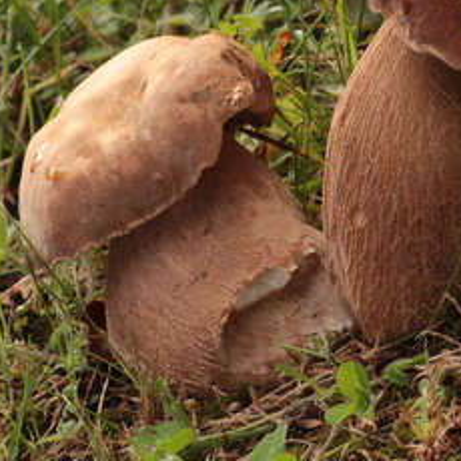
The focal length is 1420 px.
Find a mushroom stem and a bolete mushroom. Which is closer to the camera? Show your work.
Mushroom stem: pixel (415, 183), depth ≈ 37.9 cm
Bolete mushroom: pixel (443, 31), depth ≈ 34.2 cm
Compare the depths: 34.2 < 37.9
Closer to the camera: bolete mushroom
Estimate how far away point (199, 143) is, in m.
0.386
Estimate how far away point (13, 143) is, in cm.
52.6
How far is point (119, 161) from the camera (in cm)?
38.2
